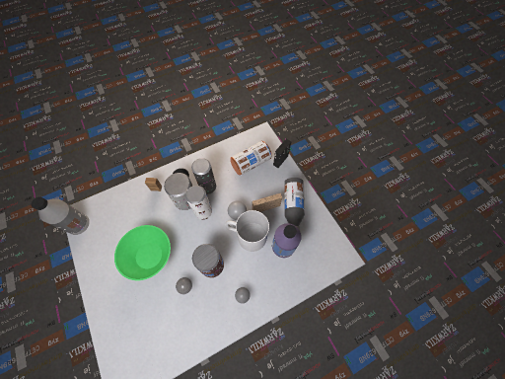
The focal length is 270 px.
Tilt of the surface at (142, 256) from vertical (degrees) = 90
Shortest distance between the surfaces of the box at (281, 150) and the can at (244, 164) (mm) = 12
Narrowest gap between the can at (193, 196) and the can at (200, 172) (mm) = 32
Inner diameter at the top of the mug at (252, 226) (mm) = 84
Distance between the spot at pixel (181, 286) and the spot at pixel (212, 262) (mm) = 126
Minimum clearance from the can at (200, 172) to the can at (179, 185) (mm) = 15
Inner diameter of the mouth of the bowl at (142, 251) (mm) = 139
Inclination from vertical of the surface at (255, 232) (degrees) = 90
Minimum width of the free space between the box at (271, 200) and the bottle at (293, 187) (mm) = 10
